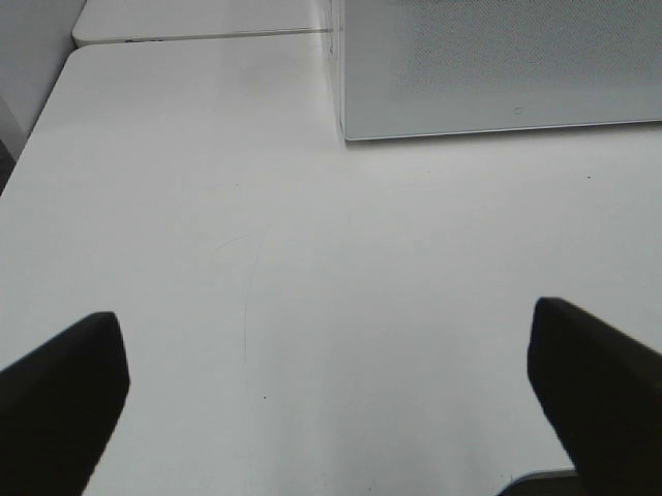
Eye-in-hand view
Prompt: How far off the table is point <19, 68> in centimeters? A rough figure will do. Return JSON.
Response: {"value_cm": 5}

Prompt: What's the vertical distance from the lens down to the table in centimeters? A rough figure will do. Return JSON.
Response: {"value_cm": 36}

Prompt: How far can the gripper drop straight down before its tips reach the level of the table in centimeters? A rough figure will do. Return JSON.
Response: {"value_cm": 25}

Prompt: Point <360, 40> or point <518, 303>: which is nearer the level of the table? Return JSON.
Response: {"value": "point <518, 303>"}

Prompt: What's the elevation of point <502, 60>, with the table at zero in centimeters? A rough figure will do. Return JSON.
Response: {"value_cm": 9}

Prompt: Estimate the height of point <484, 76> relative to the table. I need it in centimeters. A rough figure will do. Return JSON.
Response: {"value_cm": 8}

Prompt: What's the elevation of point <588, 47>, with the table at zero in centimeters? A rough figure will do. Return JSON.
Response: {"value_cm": 10}

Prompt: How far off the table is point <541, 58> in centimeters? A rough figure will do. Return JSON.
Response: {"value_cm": 9}

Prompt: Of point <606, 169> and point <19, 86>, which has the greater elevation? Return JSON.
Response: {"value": "point <19, 86>"}

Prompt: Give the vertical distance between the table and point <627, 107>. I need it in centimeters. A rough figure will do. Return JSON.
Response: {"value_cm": 3}

